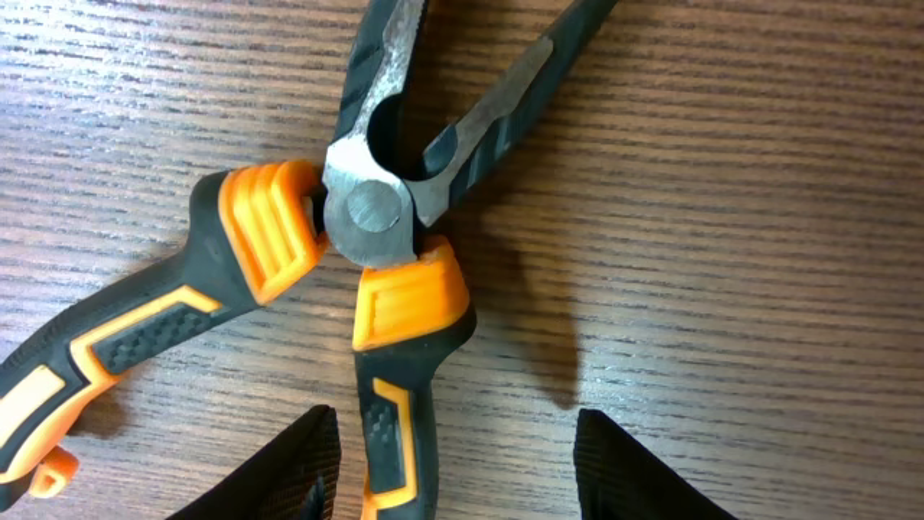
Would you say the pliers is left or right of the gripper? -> Left
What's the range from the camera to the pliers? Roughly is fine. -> 7cm
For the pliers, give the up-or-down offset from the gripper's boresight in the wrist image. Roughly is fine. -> Up by 5cm
